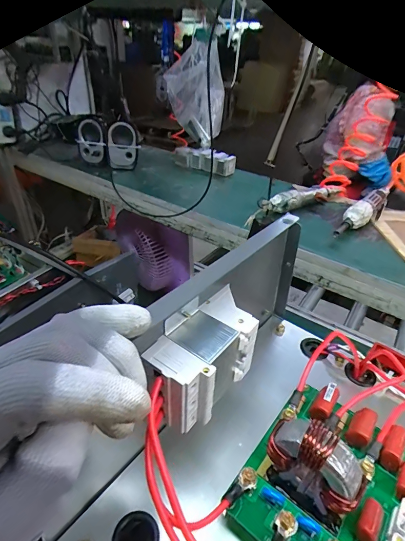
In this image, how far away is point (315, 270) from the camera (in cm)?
57.6

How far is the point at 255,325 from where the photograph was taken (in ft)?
0.767

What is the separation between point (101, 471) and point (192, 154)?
0.786 m

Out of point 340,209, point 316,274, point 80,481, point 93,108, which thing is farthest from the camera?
point 93,108

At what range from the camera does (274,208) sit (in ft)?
2.161

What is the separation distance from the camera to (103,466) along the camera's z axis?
0.238 metres

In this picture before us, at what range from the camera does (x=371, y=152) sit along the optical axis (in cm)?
145.2

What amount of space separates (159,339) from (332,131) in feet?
5.383

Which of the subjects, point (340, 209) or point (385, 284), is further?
point (340, 209)

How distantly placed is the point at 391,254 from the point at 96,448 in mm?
565

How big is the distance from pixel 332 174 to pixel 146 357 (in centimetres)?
84.9

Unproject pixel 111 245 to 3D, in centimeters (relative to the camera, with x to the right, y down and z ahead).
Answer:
(-35.2, -9.8, 128.0)

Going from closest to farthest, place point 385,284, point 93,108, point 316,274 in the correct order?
1. point 385,284
2. point 316,274
3. point 93,108

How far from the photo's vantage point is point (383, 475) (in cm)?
23.7

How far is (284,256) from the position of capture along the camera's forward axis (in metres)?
0.340

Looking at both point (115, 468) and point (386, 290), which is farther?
point (386, 290)

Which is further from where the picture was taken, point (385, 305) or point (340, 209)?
point (340, 209)

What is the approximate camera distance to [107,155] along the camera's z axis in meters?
0.835

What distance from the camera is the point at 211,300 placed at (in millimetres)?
254

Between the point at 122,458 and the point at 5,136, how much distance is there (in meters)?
1.026

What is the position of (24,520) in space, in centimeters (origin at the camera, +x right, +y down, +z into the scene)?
(-6.6, 9.3, 12.3)

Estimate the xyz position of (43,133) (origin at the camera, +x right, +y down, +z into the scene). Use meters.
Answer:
(-0.483, -0.416, 1.003)

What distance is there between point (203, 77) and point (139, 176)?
30.1 centimetres
